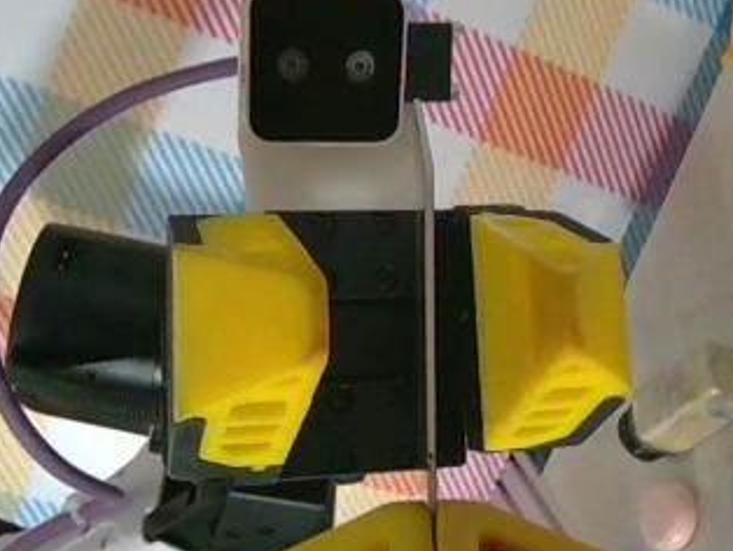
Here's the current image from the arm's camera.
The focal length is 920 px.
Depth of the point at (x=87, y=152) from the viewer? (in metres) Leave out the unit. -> 0.754
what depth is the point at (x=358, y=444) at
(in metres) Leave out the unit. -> 0.236
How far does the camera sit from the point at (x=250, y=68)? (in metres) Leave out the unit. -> 0.238
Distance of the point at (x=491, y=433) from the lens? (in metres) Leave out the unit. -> 0.217
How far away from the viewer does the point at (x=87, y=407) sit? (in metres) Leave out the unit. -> 0.326
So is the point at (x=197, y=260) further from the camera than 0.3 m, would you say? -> no
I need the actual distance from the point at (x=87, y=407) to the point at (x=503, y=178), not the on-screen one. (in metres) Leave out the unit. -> 0.565
